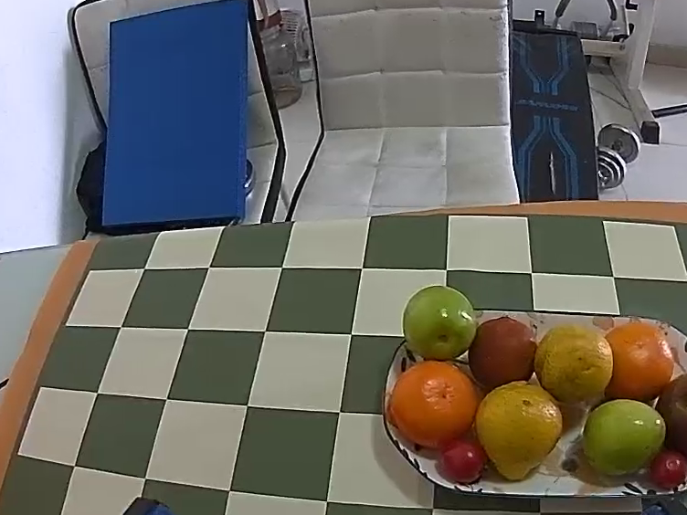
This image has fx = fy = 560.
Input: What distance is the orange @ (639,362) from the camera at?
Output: about 0.395 meters
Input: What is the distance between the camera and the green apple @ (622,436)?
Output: about 0.362 meters
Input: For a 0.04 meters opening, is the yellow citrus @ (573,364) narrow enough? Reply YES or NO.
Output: NO
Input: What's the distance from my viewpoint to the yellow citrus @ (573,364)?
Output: about 0.377 meters
